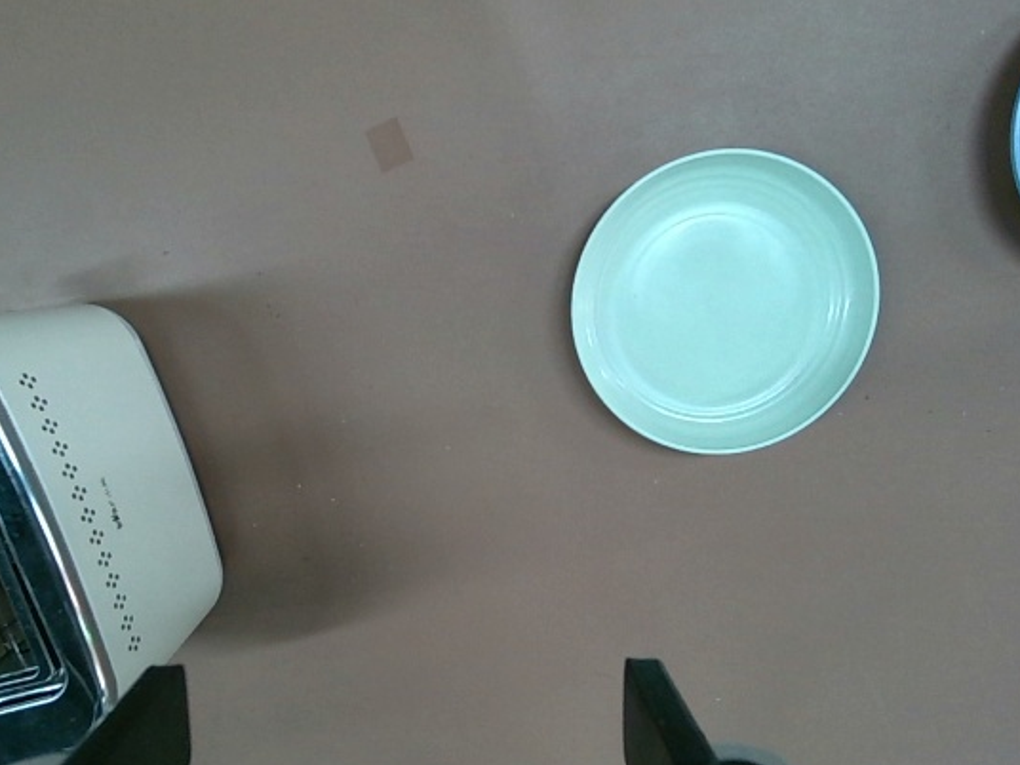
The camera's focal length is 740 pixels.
<question>Poking the toaster so it moves away from the image's vertical centre line: right or left side?</question>
<answer>right</answer>
<question>To drag the blue plate seen at (1019, 143) away from the centre of the photo, which way should it be pulled, left or right?</question>
<answer>right</answer>
